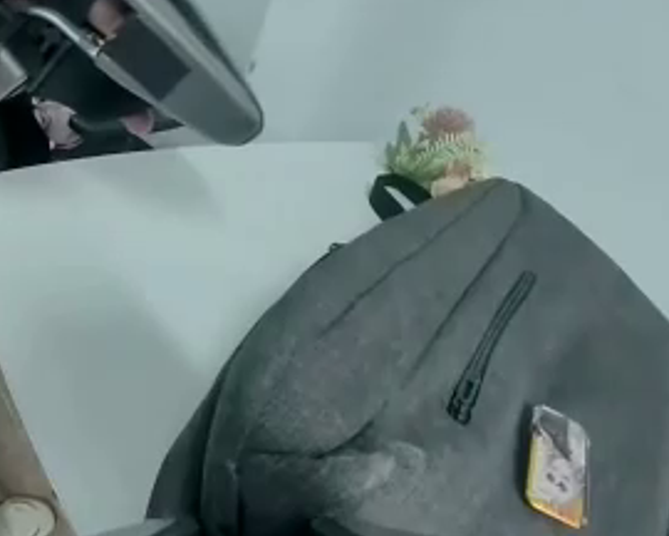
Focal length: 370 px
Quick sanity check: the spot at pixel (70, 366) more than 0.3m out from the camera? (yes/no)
No
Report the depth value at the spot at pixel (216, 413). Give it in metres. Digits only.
0.11
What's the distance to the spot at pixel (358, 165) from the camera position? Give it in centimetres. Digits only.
50
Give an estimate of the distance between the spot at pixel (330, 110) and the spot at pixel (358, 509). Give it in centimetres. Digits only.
87
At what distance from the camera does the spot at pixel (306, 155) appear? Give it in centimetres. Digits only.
45
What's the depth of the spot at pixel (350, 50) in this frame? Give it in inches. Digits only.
31
